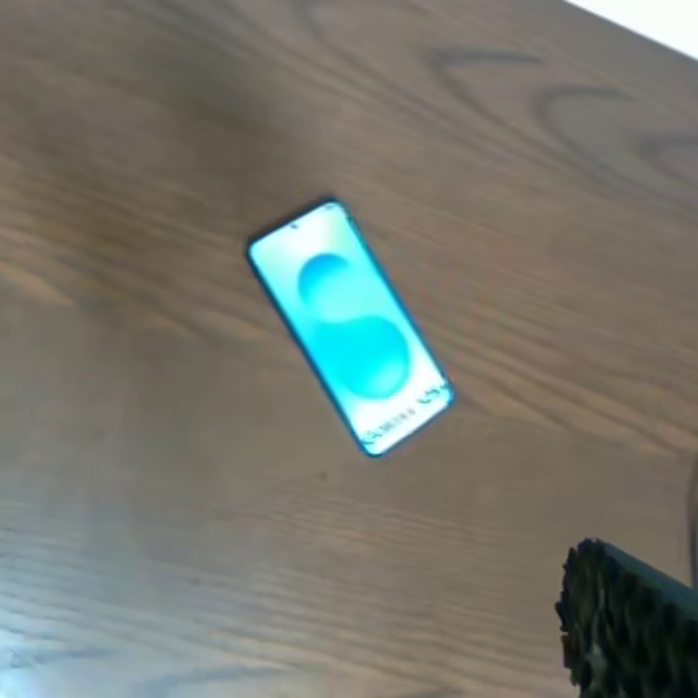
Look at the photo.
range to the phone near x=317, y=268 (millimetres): 404
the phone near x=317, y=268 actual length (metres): 0.157
